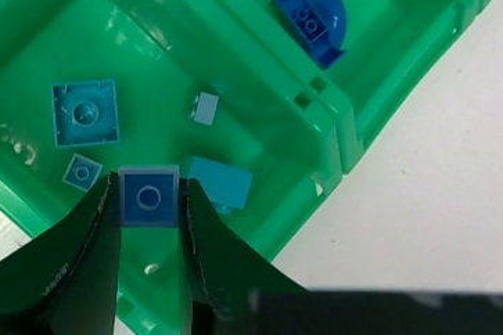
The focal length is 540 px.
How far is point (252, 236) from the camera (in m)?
0.26
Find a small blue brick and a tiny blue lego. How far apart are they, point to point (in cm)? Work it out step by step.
Small blue brick: pixel (82, 173), depth ≈ 27.9 cm
Tiny blue lego: pixel (150, 188), depth ≈ 14.8 cm
Offset across the image ≈ 4.1 cm
Depth offset = 27.9 − 14.8 = 13.1 cm
Straight-line distance = √(offset across the image² + depth offset²) = √(4.1² + 13.1²) = 13.7 cm
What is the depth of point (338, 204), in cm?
31.5
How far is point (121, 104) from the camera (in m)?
0.29
